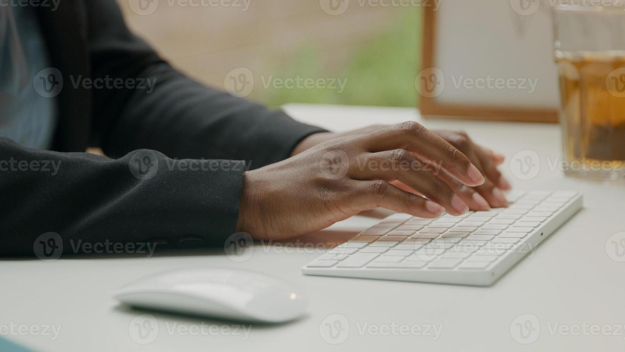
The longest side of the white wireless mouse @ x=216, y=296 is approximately 11 cm.
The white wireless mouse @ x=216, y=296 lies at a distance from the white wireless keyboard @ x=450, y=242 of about 19 cm.
